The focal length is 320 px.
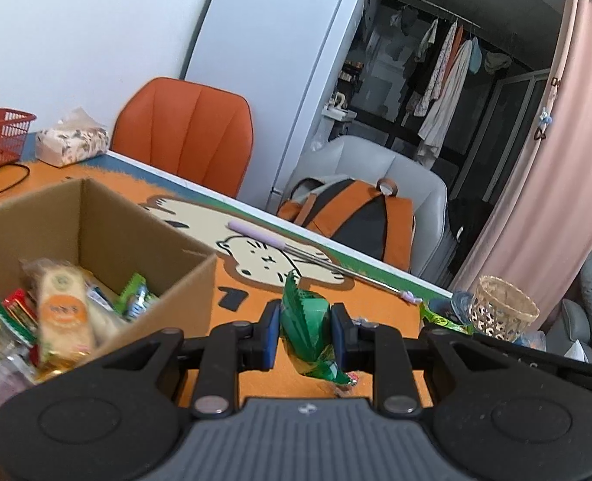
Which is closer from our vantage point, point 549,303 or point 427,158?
point 549,303

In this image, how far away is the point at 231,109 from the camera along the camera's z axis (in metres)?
1.023

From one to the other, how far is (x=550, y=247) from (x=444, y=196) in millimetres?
1168

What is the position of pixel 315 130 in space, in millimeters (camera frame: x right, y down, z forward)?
(80, -469, 1326)

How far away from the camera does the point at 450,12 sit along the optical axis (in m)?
2.008

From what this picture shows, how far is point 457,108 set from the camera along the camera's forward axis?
109.02 inches

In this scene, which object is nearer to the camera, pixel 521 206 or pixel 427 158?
pixel 521 206

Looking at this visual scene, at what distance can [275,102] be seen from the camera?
3.502ft

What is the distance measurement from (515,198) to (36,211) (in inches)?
69.22

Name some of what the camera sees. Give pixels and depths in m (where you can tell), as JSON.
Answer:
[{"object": "tissue pack", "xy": [71, 144], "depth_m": 0.454}, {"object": "dark green packet", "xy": [304, 326], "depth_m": 0.130}, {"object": "light green snack", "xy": [444, 320]}, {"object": "beige-orange pack", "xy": [64, 316], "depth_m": 0.158}]

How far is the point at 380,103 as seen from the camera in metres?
3.034

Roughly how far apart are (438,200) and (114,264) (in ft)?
2.684

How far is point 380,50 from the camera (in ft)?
9.370

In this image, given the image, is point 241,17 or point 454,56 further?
point 454,56

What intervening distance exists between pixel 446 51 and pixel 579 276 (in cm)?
189.1

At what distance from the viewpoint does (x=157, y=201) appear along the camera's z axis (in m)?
0.482

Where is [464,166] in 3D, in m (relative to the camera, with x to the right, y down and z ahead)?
(1.710, -0.751, 2.904)

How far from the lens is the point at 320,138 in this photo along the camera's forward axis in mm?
1747
